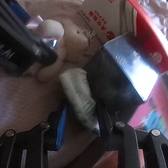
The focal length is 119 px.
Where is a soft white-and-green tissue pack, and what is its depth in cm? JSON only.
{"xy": [78, 92], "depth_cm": 10.4}
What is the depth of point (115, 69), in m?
0.107
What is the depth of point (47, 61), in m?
0.113
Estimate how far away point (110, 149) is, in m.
0.060
